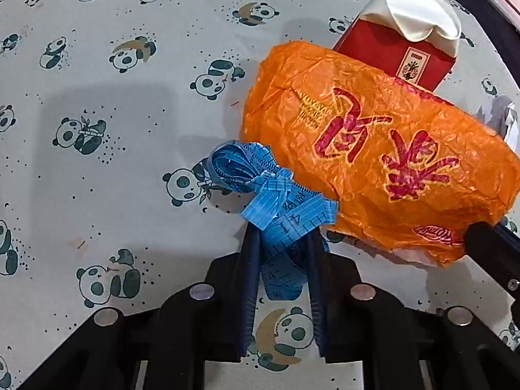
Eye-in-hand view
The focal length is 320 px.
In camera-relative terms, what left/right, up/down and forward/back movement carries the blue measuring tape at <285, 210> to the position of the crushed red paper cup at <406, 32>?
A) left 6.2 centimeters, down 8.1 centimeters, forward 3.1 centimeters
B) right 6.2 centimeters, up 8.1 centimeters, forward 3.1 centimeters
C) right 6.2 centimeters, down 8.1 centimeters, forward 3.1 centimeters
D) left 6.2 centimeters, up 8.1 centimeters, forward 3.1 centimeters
B
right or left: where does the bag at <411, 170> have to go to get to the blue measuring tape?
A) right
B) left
B
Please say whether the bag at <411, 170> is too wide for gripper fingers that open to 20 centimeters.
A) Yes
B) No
B
